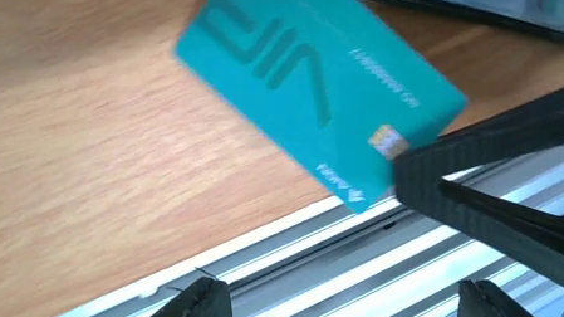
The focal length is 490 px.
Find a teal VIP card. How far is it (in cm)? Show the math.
Pixel: (308, 78)
Edge pixels: (263, 131), (368, 10)
Apparent span = sqrt((368 - 263)**2 + (131 - 10)**2) = 160 px
True span ~ 5.3 cm
Distance from the camera = focal length * true span / apparent span = 490 * 5.3 / 160 = 16.2 cm
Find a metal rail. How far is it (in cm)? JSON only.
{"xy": [320, 273], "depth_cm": 22.7}
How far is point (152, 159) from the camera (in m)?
0.18
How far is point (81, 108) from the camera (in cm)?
16.1
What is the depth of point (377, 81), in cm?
15.5
